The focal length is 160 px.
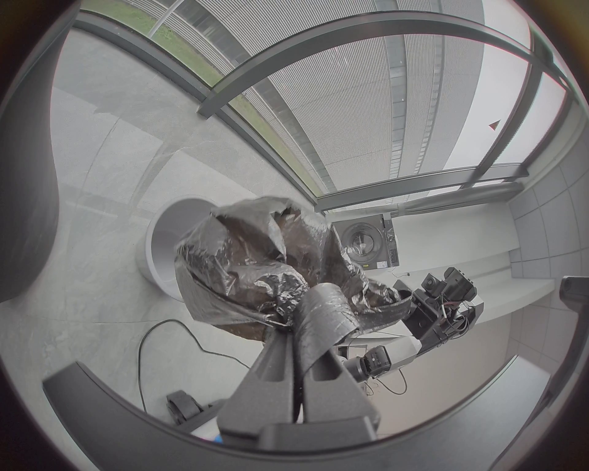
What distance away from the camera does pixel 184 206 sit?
0.921 feet

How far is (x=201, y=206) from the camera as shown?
309 mm
